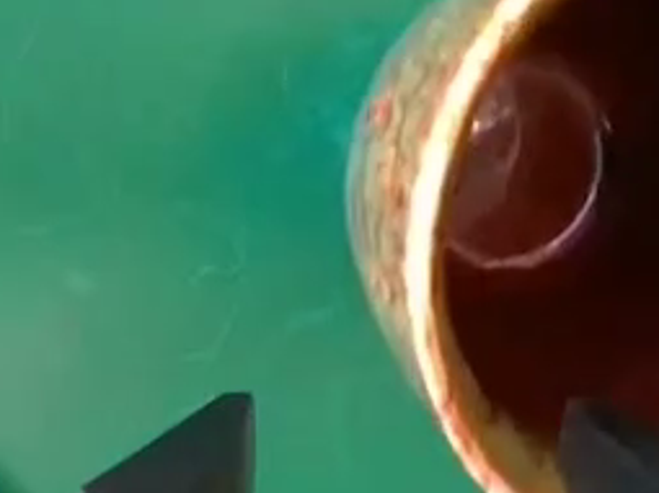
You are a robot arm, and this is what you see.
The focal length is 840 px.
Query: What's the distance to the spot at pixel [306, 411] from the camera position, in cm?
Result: Around 22.0 cm.
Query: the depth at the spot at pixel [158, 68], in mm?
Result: 197 mm.
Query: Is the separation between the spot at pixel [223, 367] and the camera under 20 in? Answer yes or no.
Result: yes
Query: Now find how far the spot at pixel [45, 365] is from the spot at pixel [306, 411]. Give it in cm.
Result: ~6.8 cm
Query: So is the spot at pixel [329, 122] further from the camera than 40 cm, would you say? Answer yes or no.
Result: no
